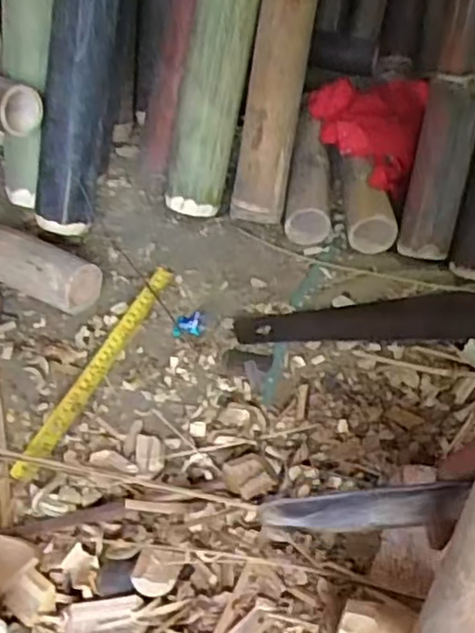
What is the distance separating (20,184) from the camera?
0.840 metres

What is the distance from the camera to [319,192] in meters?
0.862

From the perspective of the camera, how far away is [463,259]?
759 mm

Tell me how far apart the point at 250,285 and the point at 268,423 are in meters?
0.200

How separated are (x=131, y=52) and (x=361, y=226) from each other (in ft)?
1.229

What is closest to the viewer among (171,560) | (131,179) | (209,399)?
(171,560)

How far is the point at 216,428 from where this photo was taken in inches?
24.90

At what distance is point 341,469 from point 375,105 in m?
0.507

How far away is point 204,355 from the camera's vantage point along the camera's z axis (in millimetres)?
702

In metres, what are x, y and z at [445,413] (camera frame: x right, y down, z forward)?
(0.199, 0.092, 0.642)

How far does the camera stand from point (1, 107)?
733 mm

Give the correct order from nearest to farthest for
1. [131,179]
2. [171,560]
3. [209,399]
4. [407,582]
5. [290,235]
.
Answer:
[407,582]
[171,560]
[209,399]
[290,235]
[131,179]

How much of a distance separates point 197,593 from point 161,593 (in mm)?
28

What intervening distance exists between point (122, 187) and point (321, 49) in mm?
421

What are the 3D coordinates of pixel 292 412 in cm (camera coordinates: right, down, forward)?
(5.2, 9.2, 64.6)

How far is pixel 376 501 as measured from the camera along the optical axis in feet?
1.244

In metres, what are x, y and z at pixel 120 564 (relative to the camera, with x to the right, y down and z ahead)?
(-0.093, 0.196, 0.532)

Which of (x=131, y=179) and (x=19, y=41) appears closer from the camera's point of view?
(x=19, y=41)

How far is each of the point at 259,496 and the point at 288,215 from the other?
0.380 m

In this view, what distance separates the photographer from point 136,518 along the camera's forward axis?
56.6cm

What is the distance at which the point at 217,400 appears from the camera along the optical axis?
66.1cm

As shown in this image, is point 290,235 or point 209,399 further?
point 290,235

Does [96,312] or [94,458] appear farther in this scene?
[96,312]
